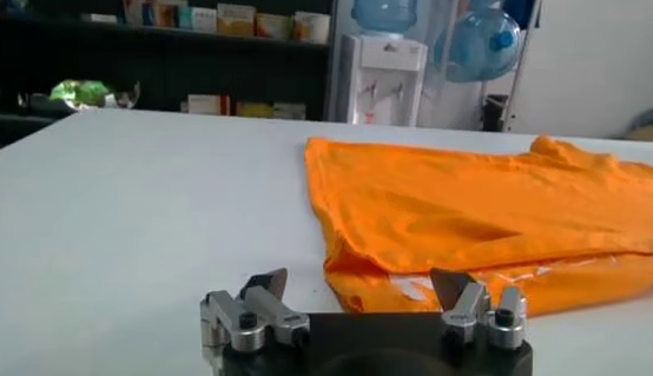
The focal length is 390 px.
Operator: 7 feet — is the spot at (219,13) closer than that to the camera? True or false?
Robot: True
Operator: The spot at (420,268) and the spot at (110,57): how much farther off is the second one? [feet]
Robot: 4.8
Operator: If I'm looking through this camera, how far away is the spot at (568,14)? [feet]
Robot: 6.1
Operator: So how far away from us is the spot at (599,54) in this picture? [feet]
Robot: 6.4
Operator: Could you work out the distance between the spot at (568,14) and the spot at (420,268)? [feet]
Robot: 7.0
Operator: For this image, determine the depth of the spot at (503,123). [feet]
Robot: 5.6
